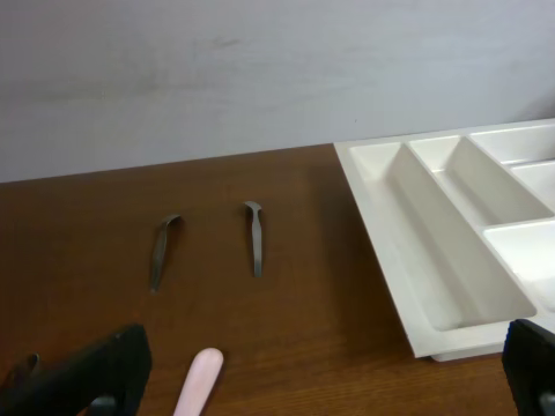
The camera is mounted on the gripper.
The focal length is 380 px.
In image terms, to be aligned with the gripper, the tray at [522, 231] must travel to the left.
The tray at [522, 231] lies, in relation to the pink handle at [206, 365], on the right side of it in the image.
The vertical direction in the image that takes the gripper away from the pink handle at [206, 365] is up.
